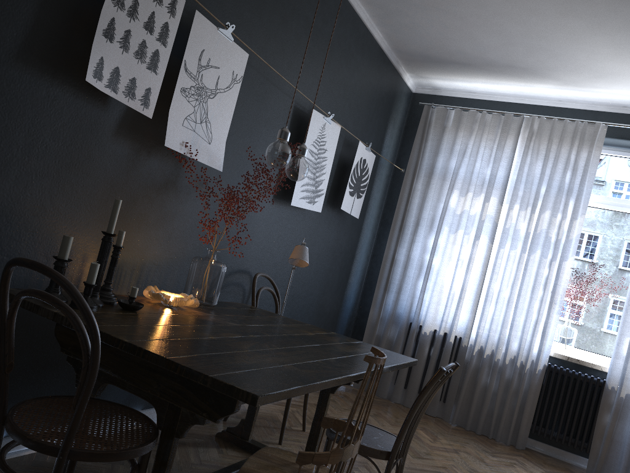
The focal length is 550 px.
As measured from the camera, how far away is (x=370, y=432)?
248 cm

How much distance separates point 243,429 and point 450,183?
3.04 meters

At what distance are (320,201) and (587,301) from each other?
2414mm

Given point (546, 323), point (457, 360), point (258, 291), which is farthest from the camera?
point (457, 360)

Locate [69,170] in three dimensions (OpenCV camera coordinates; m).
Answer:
(-1.00, -0.30, 2.22)

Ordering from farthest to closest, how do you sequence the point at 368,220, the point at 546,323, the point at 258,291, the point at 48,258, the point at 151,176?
the point at 368,220 > the point at 546,323 > the point at 258,291 > the point at 151,176 > the point at 48,258

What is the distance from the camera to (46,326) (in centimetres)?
228

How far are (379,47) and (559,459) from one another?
3.71 m

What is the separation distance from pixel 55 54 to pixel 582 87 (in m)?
4.03

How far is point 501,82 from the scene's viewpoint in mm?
4804

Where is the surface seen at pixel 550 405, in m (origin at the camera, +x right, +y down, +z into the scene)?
(1.98, 1.35, 4.59)

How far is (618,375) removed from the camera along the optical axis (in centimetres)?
426

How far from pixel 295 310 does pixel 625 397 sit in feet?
8.67

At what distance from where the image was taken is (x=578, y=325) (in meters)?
4.77

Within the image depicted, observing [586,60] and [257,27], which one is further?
[586,60]

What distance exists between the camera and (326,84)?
12.9 ft

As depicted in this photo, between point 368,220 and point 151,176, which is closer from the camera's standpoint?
point 151,176

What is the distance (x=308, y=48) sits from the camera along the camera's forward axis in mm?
3597

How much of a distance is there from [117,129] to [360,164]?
2.43 metres

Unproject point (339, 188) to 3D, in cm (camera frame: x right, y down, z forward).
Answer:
(20, -47, 448)

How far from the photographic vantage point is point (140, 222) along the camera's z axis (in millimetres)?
2623

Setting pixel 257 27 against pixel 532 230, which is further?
pixel 532 230

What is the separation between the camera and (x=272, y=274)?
12.6ft
